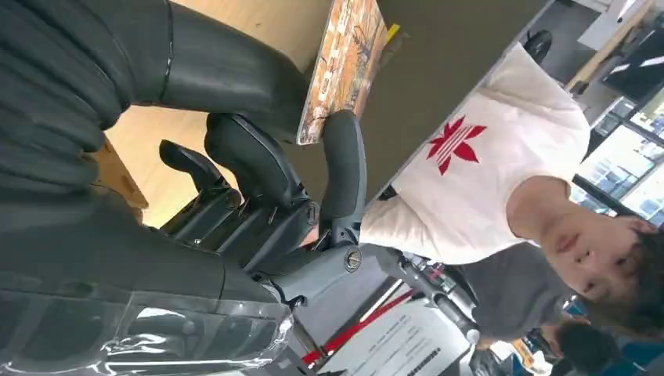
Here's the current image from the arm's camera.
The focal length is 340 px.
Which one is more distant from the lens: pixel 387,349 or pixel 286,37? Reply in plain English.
It would be pixel 387,349.
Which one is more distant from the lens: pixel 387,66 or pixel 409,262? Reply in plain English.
It would be pixel 409,262.
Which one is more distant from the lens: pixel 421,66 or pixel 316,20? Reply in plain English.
It would be pixel 316,20.
